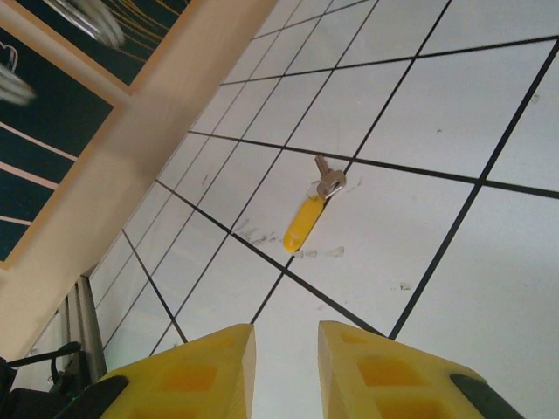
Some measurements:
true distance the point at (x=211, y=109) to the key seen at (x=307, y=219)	37 centimeters.
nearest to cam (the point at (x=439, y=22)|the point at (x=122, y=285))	The point at (x=439, y=22).
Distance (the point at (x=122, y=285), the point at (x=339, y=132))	35 centimeters.
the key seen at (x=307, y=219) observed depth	26 centimeters.
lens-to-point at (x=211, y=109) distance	57 centimeters.
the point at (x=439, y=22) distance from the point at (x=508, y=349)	26 centimeters.
